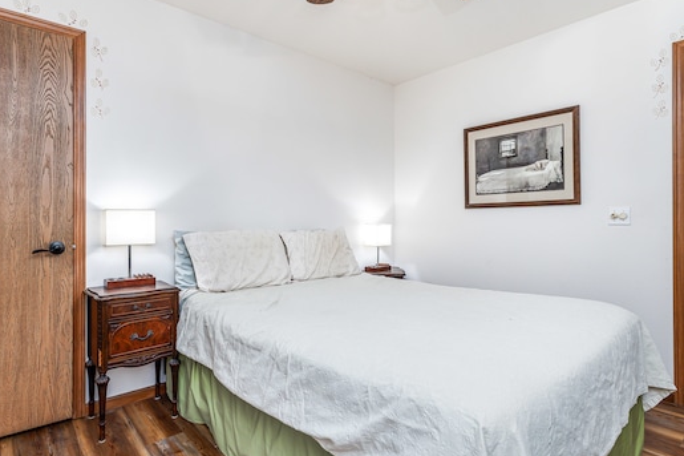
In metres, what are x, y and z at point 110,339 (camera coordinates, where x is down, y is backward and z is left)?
(0.56, -2.00, 1.17)

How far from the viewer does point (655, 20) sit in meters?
2.67

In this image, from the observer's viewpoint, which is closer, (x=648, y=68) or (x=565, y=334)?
(x=565, y=334)

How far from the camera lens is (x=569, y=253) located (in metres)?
3.06

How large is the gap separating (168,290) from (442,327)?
146cm

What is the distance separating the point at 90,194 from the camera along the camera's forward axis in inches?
89.0

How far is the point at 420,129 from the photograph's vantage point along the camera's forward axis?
3.96 m

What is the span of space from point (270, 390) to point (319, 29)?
2.53 meters

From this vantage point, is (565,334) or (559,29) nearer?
(565,334)

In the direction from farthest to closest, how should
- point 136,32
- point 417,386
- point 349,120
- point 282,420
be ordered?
1. point 349,120
2. point 136,32
3. point 282,420
4. point 417,386

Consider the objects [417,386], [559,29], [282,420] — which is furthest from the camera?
[559,29]

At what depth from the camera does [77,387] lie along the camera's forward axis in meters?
2.20

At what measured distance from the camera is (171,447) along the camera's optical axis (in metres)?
1.97

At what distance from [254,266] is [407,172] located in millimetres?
2058

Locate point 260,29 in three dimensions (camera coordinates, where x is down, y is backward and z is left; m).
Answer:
(-1.46, -2.95, 0.60)

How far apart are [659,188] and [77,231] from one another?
3.50m

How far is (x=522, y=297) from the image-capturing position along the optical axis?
2243 mm

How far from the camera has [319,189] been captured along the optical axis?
3485 mm

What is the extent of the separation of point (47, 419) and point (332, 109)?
9.74 ft

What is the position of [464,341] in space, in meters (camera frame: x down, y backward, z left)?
(0.39, -1.45, -0.42)

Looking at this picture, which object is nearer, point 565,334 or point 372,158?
point 565,334

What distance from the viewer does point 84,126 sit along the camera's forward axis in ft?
7.32

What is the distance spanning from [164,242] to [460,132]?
262cm
